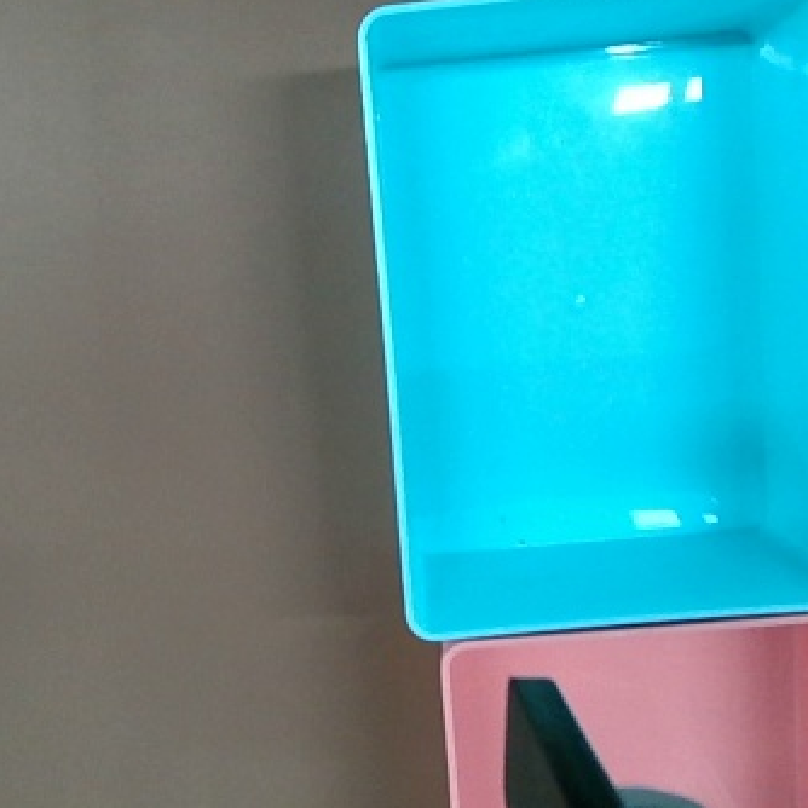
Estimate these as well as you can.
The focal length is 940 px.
Is the blue bin near (620, 281) less than 0.3 m from where the fingers end? (Y/N)
N

